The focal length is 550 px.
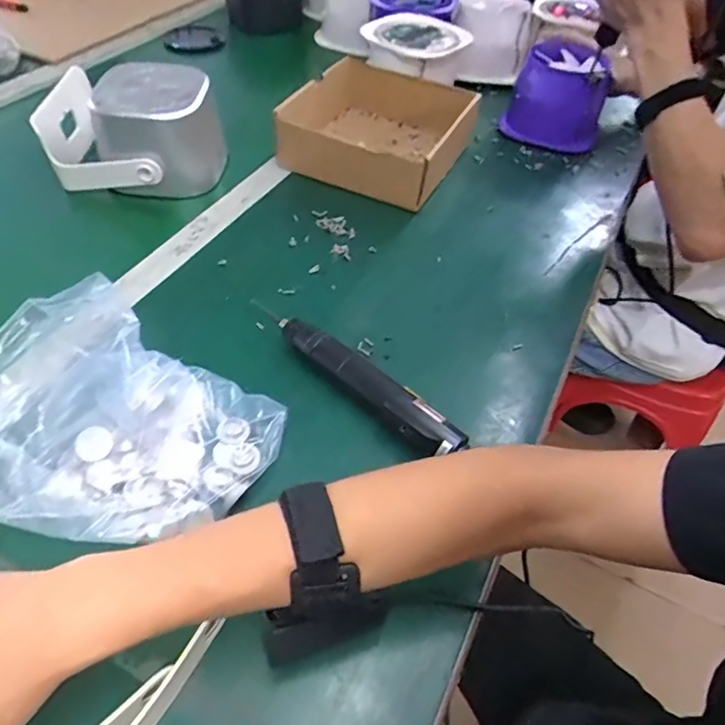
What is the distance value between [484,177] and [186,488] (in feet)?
1.73

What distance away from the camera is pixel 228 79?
3.477ft

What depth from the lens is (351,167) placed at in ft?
2.15

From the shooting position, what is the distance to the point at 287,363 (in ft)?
1.66

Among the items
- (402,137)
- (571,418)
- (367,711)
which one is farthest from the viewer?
(571,418)

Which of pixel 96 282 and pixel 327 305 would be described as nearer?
pixel 96 282

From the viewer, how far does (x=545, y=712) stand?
1.514 feet

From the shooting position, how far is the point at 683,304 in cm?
75.0

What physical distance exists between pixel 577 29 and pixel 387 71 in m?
0.28

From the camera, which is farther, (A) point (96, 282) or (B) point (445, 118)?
(B) point (445, 118)

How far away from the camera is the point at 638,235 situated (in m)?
0.77

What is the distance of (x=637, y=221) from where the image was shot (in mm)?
756

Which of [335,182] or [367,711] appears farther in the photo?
[335,182]

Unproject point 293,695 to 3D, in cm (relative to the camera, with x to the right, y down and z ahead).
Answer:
(-4.1, 20.0, 33.1)

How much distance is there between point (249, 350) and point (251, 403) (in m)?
0.10

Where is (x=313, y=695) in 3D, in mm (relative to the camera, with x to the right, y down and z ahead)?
(-30, 202, 335)

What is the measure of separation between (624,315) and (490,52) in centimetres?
45.1

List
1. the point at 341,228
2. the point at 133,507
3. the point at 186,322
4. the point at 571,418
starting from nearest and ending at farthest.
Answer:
the point at 133,507 < the point at 186,322 < the point at 341,228 < the point at 571,418

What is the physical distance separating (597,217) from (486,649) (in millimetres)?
515

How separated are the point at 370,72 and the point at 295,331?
45.2 cm

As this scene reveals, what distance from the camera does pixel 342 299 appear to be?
0.56 meters

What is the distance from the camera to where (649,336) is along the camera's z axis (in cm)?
78.0

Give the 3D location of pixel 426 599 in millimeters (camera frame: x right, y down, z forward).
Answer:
(43, 158, 368)
